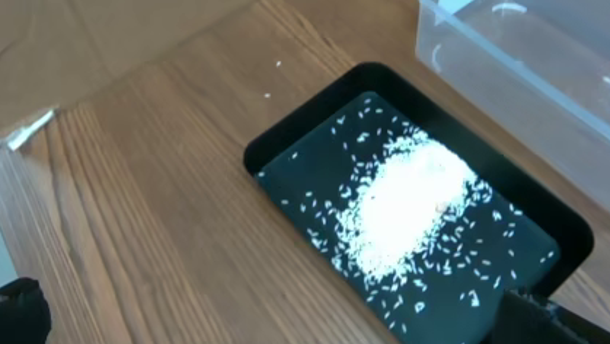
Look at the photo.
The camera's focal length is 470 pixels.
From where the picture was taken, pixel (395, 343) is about 16.2 in away.
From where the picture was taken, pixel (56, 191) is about 19.4 in away.
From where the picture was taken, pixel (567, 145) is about 17.2 in away.
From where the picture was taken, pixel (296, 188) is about 18.8 in away.
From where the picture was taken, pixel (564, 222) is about 16.6 in away.
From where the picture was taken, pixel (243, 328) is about 16.6 in away.
